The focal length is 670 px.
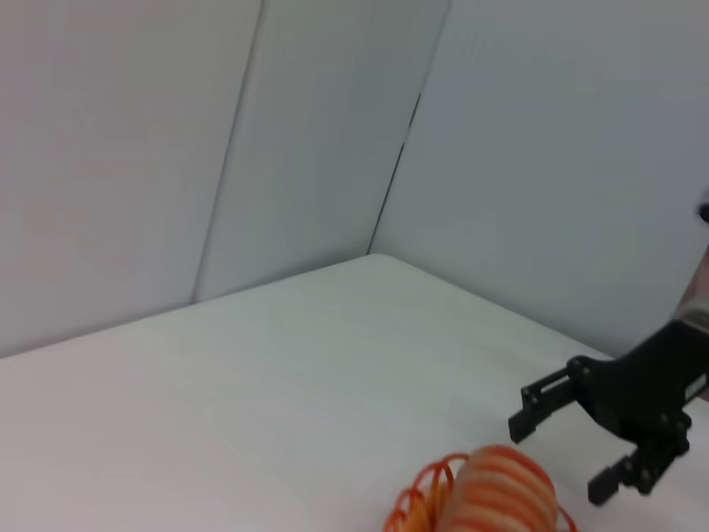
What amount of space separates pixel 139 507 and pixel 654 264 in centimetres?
63.9

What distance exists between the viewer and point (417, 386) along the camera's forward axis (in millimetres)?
583

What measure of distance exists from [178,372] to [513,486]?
0.247 m

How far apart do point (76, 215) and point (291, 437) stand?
203 mm

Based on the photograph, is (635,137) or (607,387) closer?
(607,387)

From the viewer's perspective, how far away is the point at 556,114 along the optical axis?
791mm

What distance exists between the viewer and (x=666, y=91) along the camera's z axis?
0.739 meters

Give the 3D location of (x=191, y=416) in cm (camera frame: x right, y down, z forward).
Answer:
(-10.3, 9.7, 44.7)

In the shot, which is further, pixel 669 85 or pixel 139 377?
pixel 669 85

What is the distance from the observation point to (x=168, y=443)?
16.29 inches

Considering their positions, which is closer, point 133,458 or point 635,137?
point 133,458

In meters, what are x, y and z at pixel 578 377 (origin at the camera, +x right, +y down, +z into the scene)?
(0.150, 0.070, 0.440)

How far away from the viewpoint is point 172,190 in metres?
0.508

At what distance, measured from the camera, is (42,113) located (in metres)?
0.385

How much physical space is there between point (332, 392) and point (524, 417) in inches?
5.87

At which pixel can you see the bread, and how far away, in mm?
(504, 492), 364 mm

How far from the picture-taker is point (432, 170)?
0.869m

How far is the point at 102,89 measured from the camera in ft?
1.358
